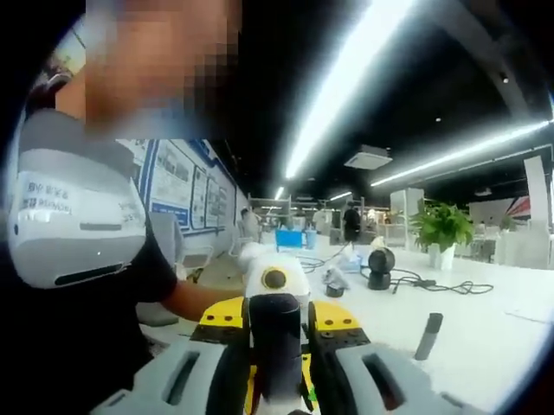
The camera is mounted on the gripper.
Find the distance between the spot at column 344, row 81 and the camera.
159 cm

depth of the spot at column 273, row 286
18 cm

Find the distance between the spot at column 215, row 338 and the camera.
6 cm

What is the direct line distance between the spot at column 170, row 258 and the spot at column 344, row 81?
230 cm

Please tell me the depth of the spot at column 170, row 258 as seen from the camera.
91 cm

Would you say the spot at column 346, row 178 or the spot at column 282, row 242 is farther from the camera?
the spot at column 346, row 178

